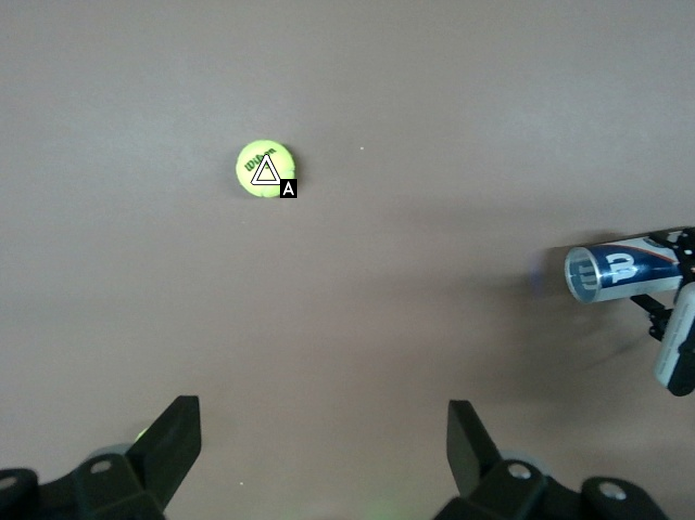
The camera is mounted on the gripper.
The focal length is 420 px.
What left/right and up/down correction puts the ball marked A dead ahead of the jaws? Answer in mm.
Left 88 millimetres / up 144 millimetres
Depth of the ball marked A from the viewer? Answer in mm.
487 millimetres
